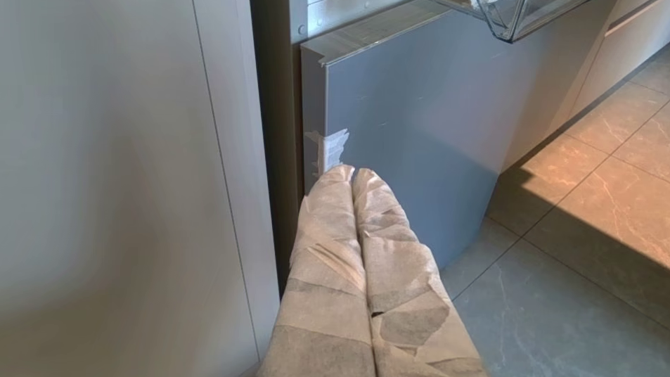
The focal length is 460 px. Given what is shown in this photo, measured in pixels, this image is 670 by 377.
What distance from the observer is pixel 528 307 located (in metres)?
1.220

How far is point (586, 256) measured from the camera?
1.348 m

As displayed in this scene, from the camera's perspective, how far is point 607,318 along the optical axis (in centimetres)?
120.4

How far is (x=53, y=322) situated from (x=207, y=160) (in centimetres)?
27.1

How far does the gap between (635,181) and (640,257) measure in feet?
1.142

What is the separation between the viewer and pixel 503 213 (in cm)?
145.9

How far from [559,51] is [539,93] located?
11.3 cm

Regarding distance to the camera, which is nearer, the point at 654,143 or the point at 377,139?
the point at 377,139

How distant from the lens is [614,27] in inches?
58.16

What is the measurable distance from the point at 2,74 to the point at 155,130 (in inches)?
6.08

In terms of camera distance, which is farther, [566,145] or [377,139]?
[566,145]

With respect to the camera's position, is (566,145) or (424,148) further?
(566,145)

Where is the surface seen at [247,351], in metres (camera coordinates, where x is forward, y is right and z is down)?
(0.912, -0.178, 0.324)

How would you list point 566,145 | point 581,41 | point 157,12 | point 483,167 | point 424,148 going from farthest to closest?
point 566,145 → point 581,41 → point 483,167 → point 424,148 → point 157,12

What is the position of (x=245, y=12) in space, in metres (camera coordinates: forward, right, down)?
(0.510, -0.099, -0.192)

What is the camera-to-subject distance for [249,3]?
509 mm

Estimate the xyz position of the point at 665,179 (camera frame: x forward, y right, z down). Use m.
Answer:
(1.604, 1.083, -0.029)

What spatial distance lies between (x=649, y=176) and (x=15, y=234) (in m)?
1.791

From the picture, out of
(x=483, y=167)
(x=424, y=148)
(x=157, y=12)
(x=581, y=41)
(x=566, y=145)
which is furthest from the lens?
(x=566, y=145)

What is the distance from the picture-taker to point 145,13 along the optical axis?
1.404 ft

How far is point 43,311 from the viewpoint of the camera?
52.3 cm

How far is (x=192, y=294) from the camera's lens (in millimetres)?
697

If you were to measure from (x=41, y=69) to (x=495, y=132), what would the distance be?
2.764 ft
